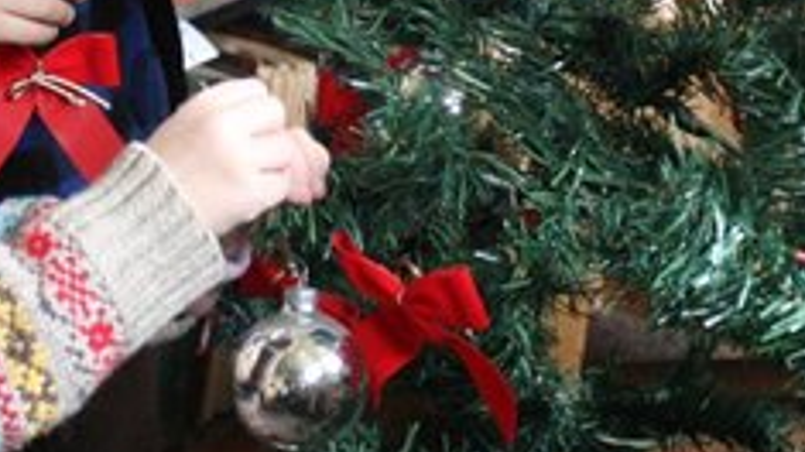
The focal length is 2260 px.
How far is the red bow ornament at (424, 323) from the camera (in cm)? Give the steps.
Edge pixels: (333, 232), (513, 440)
Actual size: about 11.6 cm
Apparent size = sqrt((513 - 333)^2 + (440 - 232)^2) = 275 px
Distance = focal length * actual size / apparent size = 2260 * 11.6 / 275 = 95.3 cm
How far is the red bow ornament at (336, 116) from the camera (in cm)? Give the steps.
Edge pixels: (343, 78), (334, 152)
Actual size: about 3.5 cm
Apparent size = sqrt((343 - 334)^2 + (152 - 78)^2) = 75 px
Distance = focal length * actual size / apparent size = 2260 * 3.5 / 75 = 105.5 cm
